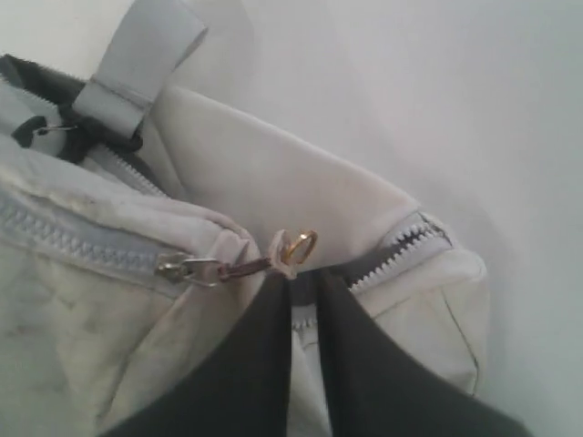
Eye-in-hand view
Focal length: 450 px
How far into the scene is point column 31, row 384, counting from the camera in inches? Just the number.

5.3

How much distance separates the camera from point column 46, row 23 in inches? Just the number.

13.6

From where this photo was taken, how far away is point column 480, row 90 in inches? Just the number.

8.6

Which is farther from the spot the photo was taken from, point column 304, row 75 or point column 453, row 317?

point column 304, row 75

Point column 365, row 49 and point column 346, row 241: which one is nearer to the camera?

point column 346, row 241

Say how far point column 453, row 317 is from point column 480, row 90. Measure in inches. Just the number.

4.3

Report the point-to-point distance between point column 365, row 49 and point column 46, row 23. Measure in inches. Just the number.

10.0

